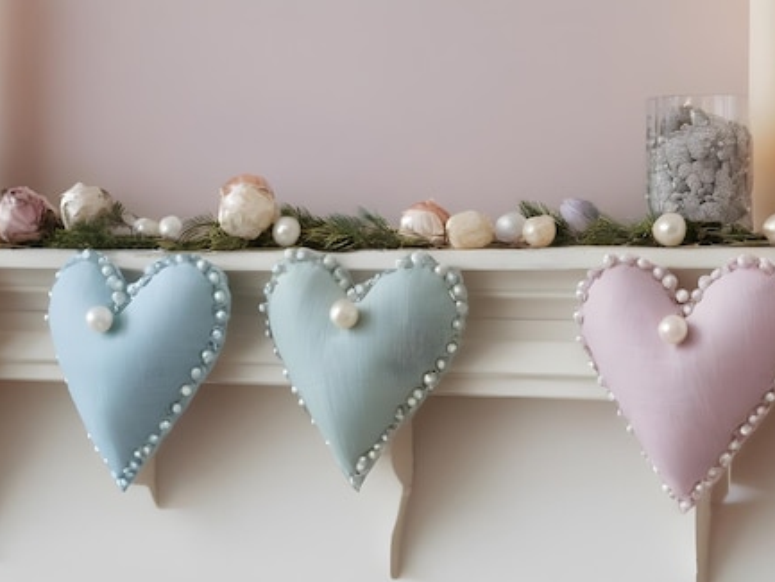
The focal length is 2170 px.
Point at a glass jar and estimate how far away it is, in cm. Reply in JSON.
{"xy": [698, 156], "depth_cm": 130.4}
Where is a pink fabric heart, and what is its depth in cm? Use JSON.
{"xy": [693, 359], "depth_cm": 128.0}
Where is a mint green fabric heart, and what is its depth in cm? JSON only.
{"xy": [364, 344], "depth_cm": 133.8}
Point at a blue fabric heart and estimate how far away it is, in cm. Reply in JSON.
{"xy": [136, 348], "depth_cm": 138.6}
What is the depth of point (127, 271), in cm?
142.5
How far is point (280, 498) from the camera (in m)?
1.50
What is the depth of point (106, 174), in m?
1.53
